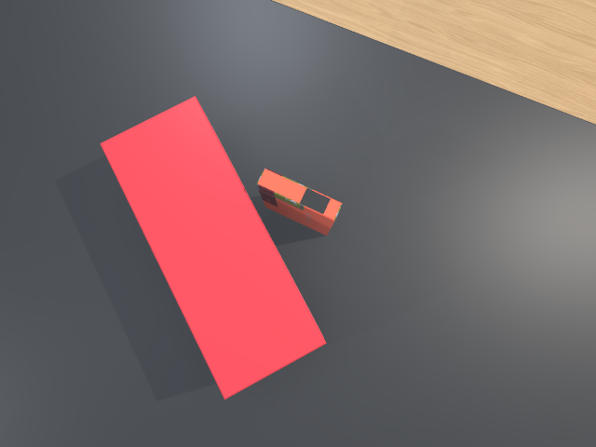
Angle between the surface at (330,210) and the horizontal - 1 deg
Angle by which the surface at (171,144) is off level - 0 deg
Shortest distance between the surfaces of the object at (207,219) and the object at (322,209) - 0.8 centimetres
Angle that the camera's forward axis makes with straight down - 8 deg
